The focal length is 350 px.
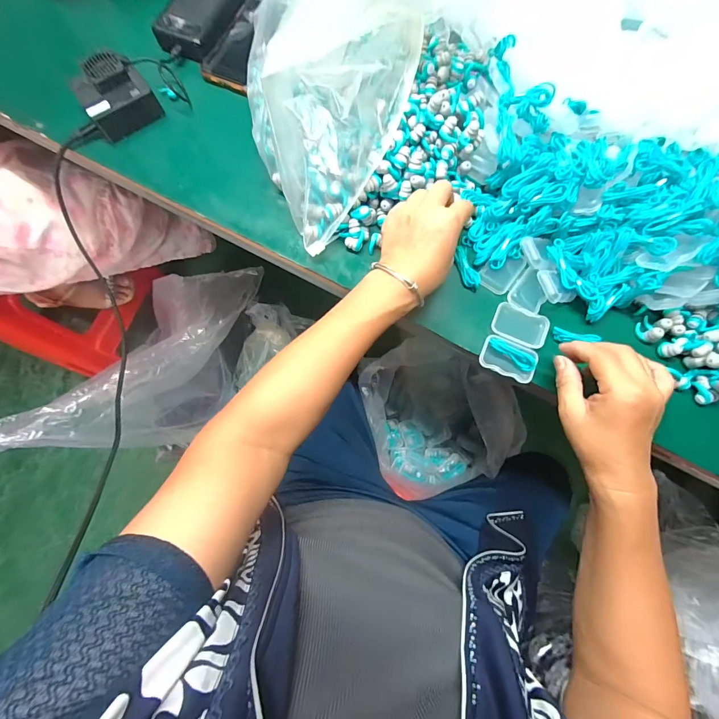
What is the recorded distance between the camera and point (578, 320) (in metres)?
0.374

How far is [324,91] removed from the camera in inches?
12.40

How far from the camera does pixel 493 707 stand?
209 millimetres

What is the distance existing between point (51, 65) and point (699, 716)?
1.542 metres

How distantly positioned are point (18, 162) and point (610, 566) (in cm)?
94.6

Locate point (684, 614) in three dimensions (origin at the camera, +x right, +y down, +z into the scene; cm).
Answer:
(58.2, 45.7, 62.1)

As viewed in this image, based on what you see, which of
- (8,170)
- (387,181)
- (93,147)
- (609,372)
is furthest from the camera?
(8,170)

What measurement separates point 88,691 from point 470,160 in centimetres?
48.6

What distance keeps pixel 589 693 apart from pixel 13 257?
956 millimetres

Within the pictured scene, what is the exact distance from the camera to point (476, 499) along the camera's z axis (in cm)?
53.4

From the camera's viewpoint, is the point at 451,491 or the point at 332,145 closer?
the point at 332,145

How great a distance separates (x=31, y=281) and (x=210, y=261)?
51.3 centimetres

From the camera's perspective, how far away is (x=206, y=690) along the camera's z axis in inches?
6.31

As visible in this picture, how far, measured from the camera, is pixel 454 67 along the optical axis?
36.9 centimetres

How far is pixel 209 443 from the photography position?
0.266 metres

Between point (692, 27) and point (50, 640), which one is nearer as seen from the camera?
point (50, 640)

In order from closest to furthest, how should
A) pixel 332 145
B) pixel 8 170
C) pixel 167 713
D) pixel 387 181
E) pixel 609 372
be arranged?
pixel 167 713 < pixel 609 372 < pixel 332 145 < pixel 387 181 < pixel 8 170

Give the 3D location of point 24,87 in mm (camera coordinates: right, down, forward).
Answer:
(-430, -350, 445)

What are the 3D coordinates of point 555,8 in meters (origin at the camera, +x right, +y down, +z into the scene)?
(0.270, -0.484, 0.478)

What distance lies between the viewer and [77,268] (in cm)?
67.6

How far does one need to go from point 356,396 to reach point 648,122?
0.506m

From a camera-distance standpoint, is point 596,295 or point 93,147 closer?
point 596,295

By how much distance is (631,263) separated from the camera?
35.1cm
